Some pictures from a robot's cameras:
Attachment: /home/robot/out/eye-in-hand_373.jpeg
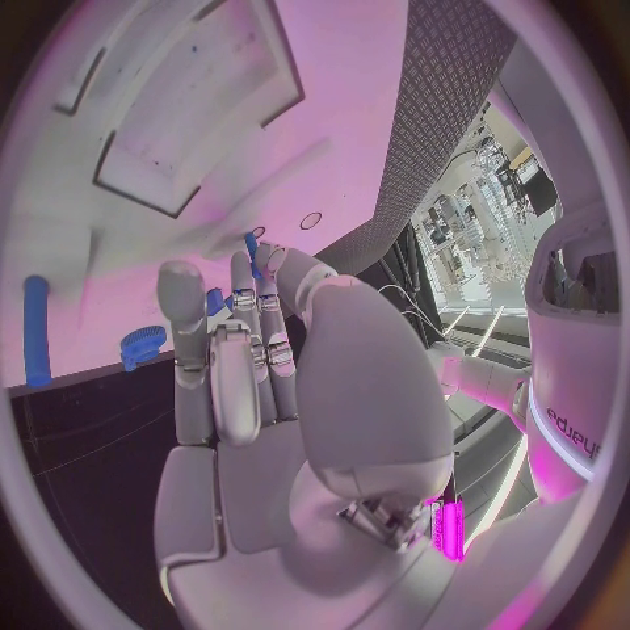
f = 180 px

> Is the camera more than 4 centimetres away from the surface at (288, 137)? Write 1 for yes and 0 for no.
1
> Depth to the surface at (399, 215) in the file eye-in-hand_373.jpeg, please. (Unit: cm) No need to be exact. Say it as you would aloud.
Twenty-eight centimetres
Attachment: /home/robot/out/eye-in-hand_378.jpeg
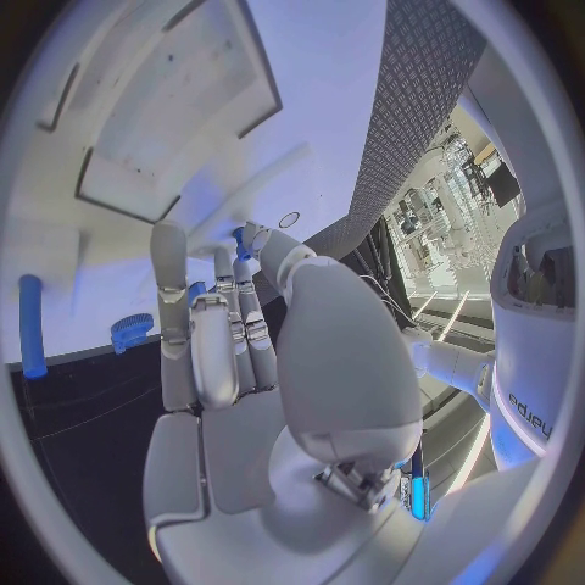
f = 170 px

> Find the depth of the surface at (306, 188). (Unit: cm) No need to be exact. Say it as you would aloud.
Thirteen centimetres
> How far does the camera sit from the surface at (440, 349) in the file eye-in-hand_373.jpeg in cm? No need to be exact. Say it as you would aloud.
Forty-one centimetres
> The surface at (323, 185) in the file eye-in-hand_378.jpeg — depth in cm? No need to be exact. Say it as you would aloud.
Fourteen centimetres
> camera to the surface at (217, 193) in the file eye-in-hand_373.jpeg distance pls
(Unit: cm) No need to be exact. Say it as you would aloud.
Eight centimetres
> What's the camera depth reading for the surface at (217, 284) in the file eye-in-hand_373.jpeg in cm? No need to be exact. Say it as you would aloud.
Seventeen centimetres
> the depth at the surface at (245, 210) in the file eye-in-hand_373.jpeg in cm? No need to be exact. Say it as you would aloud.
Eleven centimetres
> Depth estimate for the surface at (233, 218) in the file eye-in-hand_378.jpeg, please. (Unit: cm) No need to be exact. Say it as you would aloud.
Twelve centimetres
